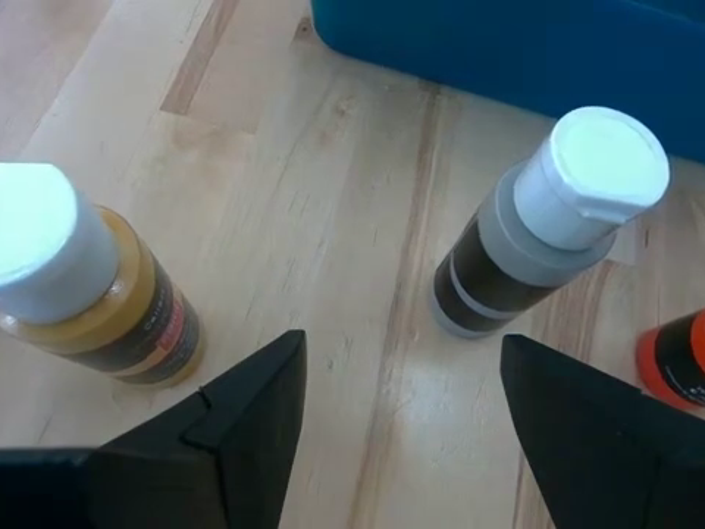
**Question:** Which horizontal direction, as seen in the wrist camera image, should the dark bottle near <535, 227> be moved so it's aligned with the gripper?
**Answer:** left

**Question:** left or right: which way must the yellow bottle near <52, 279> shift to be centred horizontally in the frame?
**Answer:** right

